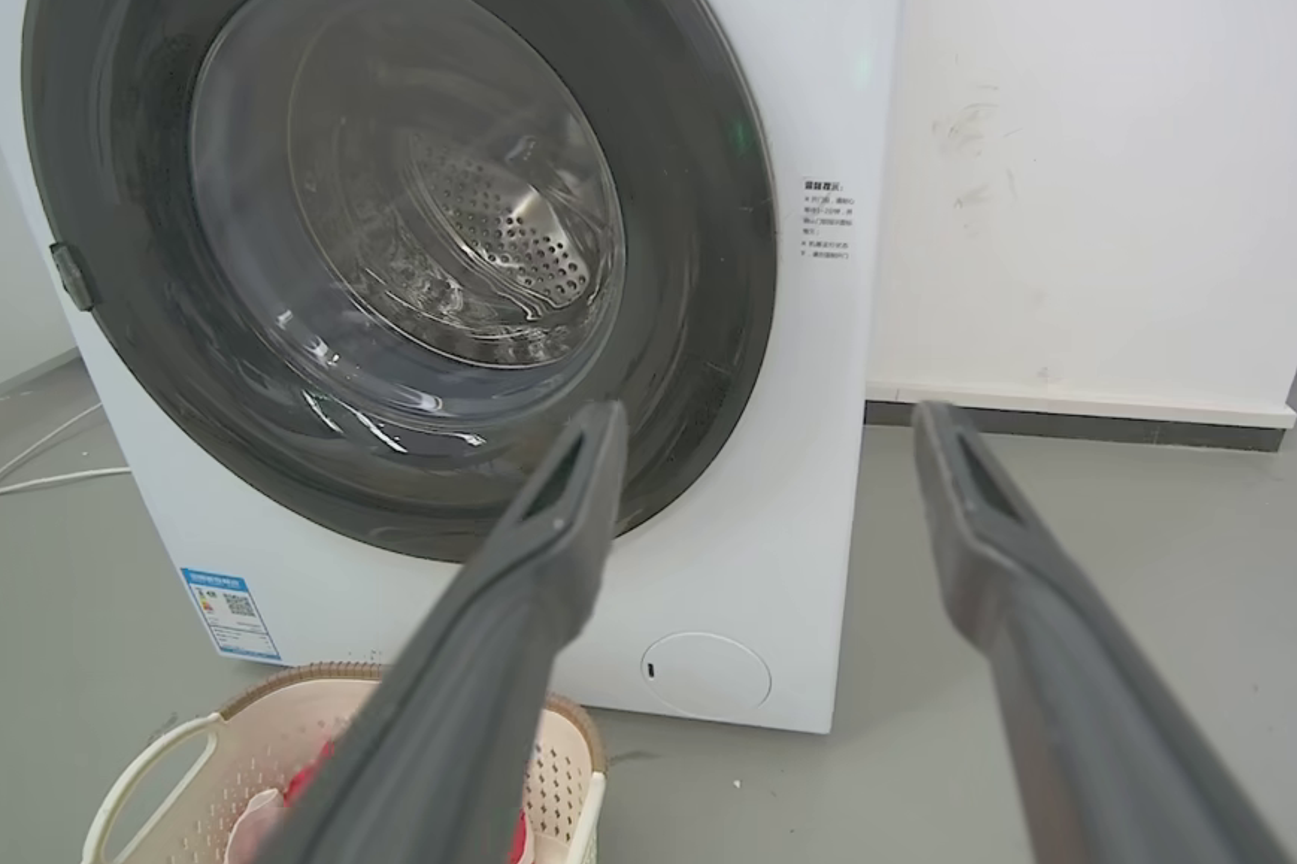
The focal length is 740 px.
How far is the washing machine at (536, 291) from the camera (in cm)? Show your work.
Physical size ≈ 54.3 cm
Edges: (61, 291), (869, 291)
Size in pixels = 869 − 61 = 808 px
Depth = focal length × physical size ÷ size in pixels = 740 × 54.3 ÷ 808 = 49.7 cm
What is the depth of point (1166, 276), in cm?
101.5
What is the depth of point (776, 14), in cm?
39.3
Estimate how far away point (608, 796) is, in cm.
64.6
